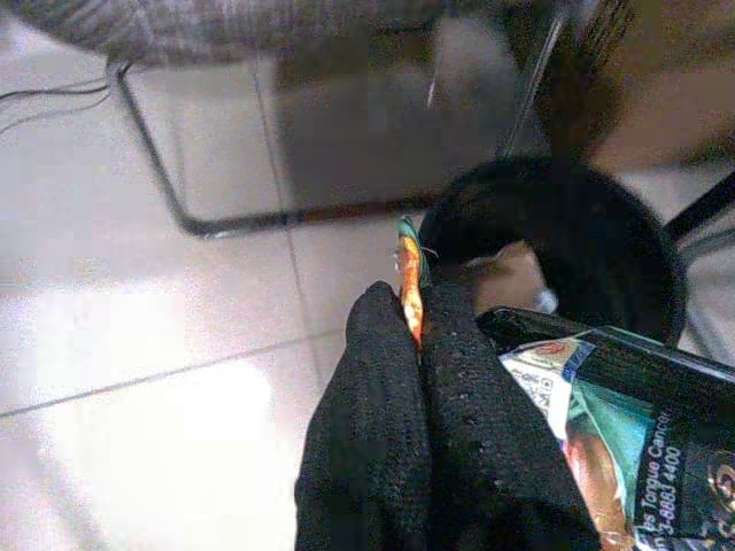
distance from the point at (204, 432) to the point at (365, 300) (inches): 24.2
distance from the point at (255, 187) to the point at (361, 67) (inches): 11.5
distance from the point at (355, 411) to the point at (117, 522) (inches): 27.2
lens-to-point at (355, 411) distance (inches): 2.4
